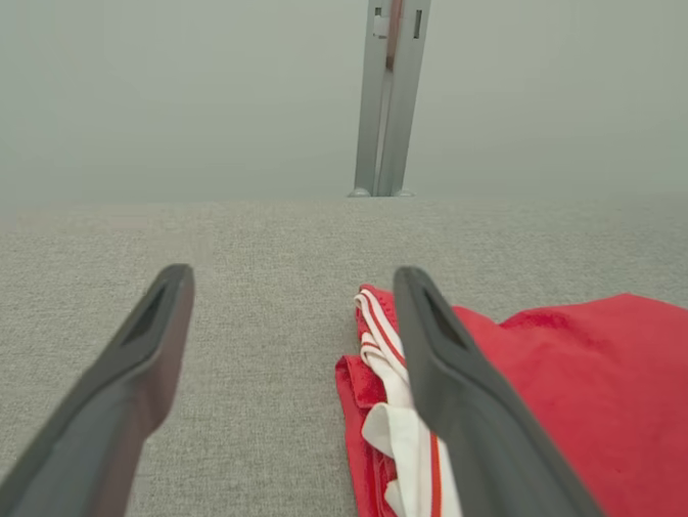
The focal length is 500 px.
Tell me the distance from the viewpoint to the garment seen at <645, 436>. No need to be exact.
0.22 meters.
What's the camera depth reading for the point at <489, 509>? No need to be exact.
0.07 meters.
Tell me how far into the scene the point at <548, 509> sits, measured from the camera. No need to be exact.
0.06 meters.
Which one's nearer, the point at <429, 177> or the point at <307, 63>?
The point at <307, 63>.
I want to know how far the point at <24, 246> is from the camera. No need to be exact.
0.37 meters.
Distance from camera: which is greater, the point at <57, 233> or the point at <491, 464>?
The point at <57, 233>.
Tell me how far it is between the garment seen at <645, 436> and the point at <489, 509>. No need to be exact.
0.18 meters.
